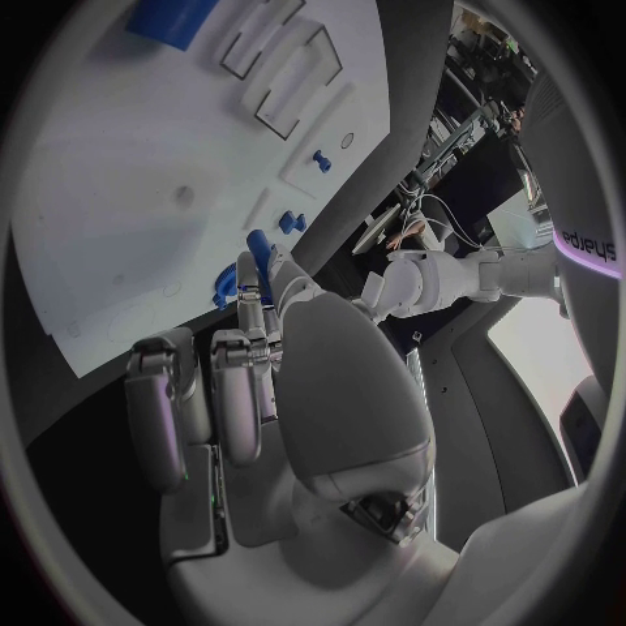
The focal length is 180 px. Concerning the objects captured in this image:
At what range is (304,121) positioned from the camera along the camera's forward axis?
0.13 meters

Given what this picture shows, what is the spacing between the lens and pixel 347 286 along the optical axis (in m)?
2.06

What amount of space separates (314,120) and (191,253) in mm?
167

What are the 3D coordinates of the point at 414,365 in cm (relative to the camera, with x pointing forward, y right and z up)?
(243.6, 167.3, -67.7)

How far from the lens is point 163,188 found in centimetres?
8.6

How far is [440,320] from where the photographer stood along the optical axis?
2.38 metres

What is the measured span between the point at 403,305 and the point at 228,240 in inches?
10.82

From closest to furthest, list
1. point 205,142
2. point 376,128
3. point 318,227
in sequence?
point 205,142 < point 376,128 < point 318,227

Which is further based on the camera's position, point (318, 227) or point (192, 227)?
point (318, 227)

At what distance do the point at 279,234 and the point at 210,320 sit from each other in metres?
0.20

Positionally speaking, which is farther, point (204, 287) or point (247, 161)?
point (204, 287)

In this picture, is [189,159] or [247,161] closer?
[189,159]

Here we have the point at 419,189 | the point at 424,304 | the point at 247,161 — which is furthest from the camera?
the point at 419,189

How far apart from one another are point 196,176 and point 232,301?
0.27 meters

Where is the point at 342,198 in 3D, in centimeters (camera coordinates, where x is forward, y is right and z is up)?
(35.0, 7.4, 20.0)

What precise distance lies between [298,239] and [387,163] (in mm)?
281

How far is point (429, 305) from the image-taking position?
29.5 cm

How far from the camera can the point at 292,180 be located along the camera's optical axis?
184 millimetres

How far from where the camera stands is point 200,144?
3.36 inches

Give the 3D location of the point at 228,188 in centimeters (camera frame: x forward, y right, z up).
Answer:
(13.6, -7.3, 9.1)

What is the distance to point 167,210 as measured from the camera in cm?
10.1

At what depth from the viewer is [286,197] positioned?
0.21 meters

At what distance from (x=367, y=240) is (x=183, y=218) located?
168.9 centimetres
